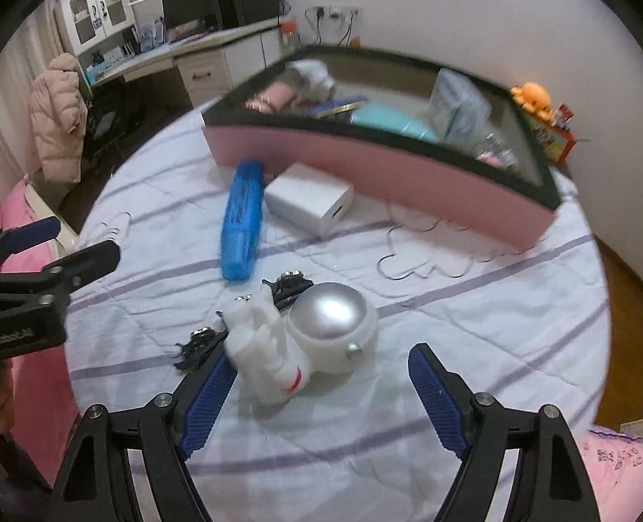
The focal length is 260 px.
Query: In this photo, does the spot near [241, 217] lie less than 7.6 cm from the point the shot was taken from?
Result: No.
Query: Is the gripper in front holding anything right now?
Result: No, its jaws look open and empty
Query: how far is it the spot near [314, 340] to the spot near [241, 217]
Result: 10.2 cm.
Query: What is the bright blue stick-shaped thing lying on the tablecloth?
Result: It looks like a capped blue highlighter or marker pen.
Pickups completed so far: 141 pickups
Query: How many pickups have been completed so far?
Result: 141 pickups
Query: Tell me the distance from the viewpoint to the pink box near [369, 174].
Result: 17.4 cm.
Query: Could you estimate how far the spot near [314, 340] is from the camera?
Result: 10.4 cm.
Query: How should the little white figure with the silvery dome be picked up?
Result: Gently, around its rounded body
